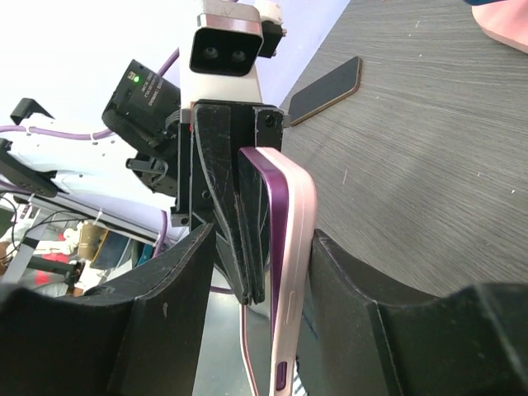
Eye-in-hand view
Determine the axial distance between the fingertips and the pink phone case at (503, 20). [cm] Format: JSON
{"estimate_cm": 25.0}
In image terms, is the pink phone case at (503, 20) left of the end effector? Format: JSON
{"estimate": false}
